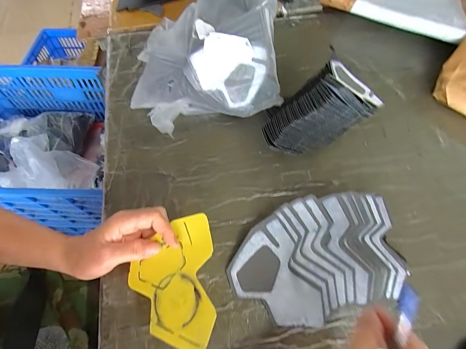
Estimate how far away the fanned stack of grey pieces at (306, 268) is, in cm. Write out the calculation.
Edge pixels: (227, 273), (409, 273)
Real size ≈ 22.9 cm
Size in the image = 409 - 227 = 182 px
Focal length ≈ 250 px
Depth = focal length · real size / size in the image = 250 · 22.9 / 182 = 31.5 cm
